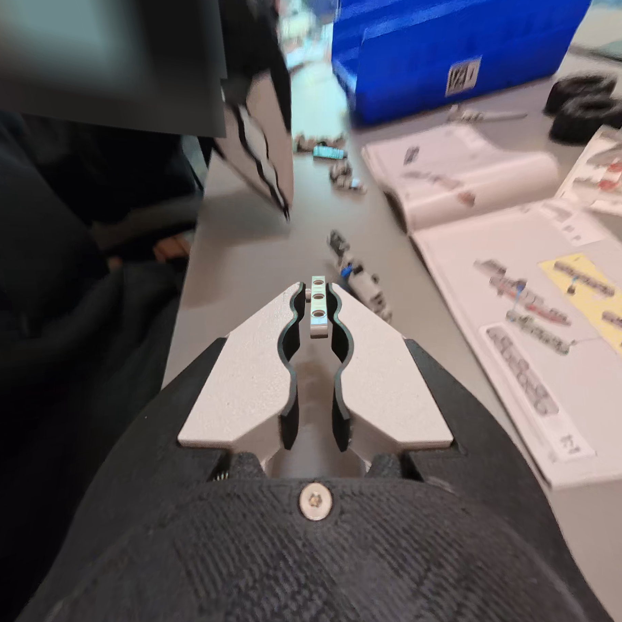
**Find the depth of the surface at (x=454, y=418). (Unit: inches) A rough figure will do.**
3 in

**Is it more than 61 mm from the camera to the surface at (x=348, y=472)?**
yep

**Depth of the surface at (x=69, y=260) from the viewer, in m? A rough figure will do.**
0.26 m

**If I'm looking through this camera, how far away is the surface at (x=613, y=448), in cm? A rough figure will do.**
13 cm

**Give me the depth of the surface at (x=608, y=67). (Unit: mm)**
354 mm

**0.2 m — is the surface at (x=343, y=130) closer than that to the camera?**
nope

